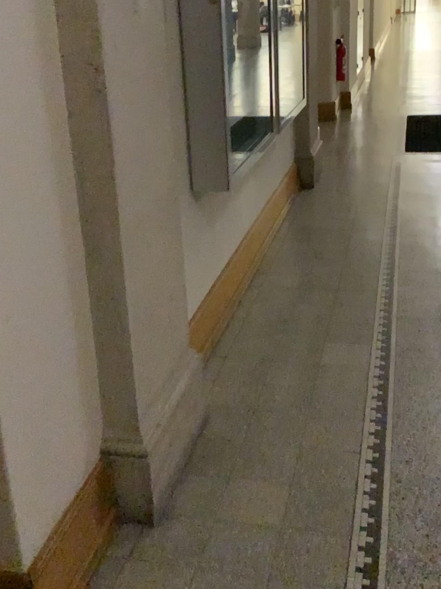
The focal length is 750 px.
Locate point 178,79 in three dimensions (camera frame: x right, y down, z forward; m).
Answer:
(-0.15, -0.78, 2.68)

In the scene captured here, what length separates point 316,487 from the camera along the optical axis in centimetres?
240

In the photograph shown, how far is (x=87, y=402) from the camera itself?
217 centimetres

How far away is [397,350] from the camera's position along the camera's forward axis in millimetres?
3194

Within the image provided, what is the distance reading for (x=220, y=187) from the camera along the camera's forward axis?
3.16m

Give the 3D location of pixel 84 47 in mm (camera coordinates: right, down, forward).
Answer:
(-337, -607, 1808)

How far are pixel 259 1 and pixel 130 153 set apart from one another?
208 centimetres

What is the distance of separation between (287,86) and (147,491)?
10.4 ft

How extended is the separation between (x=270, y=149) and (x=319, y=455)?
233 cm

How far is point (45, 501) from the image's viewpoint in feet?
6.31

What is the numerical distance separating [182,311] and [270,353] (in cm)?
58

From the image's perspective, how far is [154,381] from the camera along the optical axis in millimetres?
2345

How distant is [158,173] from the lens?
226 centimetres

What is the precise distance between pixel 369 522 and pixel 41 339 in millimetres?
1092

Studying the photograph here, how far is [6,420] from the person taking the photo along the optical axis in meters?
1.73

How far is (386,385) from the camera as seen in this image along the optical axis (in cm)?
294

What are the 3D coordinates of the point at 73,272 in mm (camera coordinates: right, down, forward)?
(-392, -59, 2012)
